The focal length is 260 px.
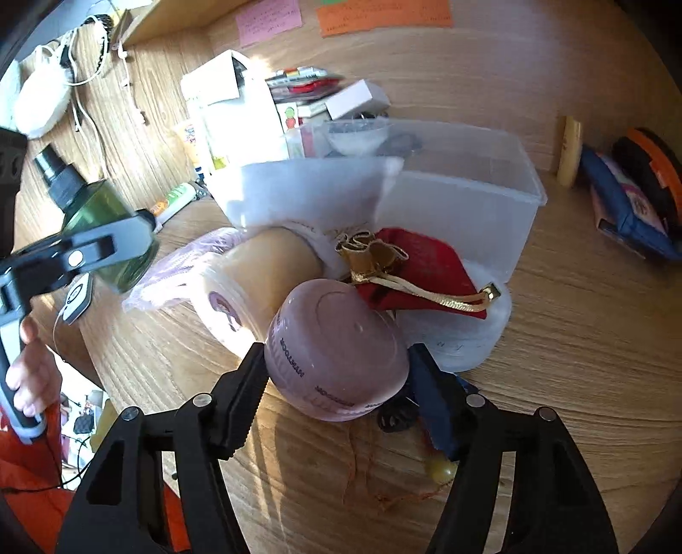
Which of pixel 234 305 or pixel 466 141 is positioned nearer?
pixel 234 305

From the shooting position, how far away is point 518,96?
9.23 inches

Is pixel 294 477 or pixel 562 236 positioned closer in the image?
pixel 294 477

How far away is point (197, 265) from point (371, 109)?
334 millimetres

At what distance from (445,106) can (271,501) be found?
18.64 inches

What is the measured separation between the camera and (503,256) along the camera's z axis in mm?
154

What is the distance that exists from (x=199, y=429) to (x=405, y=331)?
0.10 m

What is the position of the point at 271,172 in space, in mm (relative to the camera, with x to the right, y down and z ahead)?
(-37, -61, 134)

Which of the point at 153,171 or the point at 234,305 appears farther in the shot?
the point at 153,171

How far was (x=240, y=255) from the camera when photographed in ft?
0.46

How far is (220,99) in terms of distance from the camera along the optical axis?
0.924 feet

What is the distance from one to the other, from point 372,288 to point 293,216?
0.06 m

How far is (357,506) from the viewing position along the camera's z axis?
0.301 ft

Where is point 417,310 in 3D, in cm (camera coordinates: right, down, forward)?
(3.6, 1.2, 11.6)

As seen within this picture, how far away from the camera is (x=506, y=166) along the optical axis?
226 millimetres

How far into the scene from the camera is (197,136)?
0.37 meters

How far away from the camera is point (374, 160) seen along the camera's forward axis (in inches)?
5.28

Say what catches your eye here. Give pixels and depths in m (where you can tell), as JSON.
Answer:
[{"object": "red drawstring pouch", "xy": [418, 273], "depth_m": 0.116}, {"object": "cream roll", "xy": [264, 264], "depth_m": 0.142}, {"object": "blue pouch", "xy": [627, 209]}, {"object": "orange-black case", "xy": [652, 171]}, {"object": "white cloth", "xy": [311, 192], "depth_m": 0.136}, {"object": "bottle", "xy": [102, 205]}]
